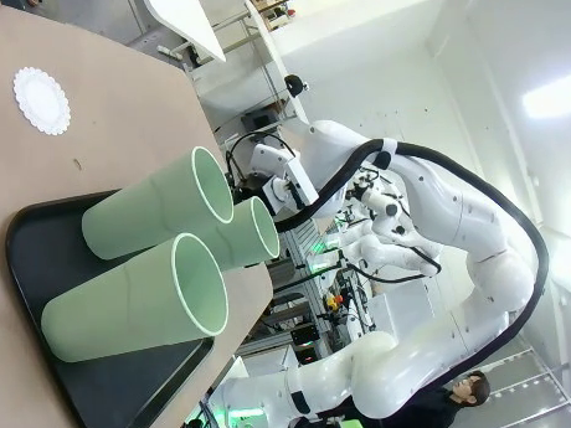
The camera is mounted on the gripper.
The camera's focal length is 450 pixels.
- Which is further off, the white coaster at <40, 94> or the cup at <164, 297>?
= white coaster
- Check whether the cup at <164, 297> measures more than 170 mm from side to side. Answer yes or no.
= No.
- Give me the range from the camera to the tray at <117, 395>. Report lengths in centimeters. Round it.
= 44
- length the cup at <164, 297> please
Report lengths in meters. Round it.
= 0.17
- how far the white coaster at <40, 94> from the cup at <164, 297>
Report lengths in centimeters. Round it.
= 30
